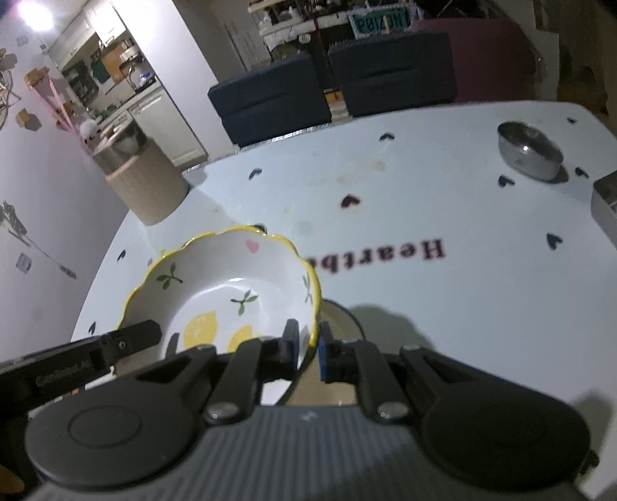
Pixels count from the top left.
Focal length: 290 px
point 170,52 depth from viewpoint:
57.2 inches
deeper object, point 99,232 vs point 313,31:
point 313,31
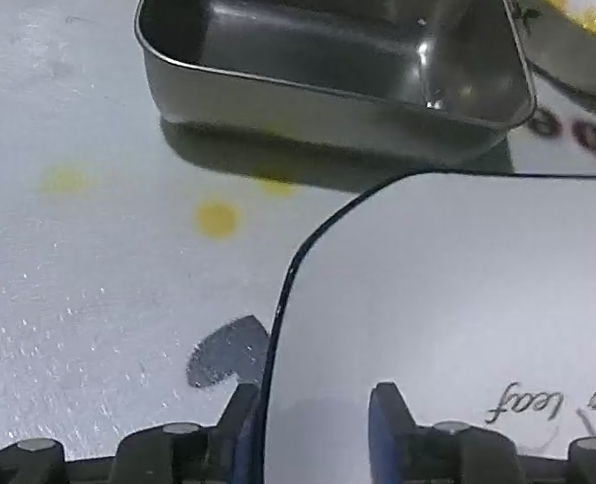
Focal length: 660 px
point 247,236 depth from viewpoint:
9.0 inches
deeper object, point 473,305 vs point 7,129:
point 7,129
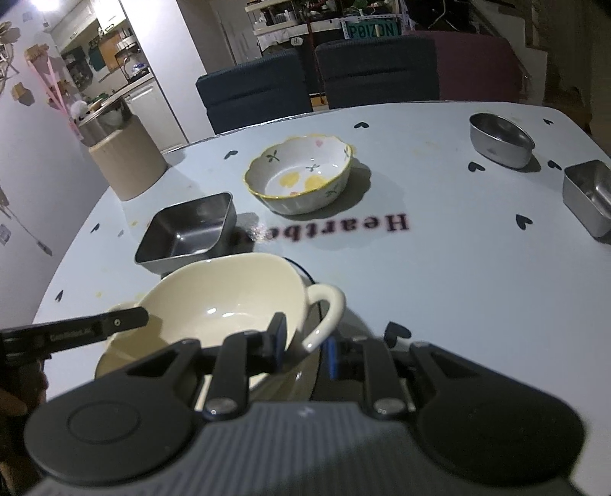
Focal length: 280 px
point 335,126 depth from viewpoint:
19.5 inches
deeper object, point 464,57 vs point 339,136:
point 464,57
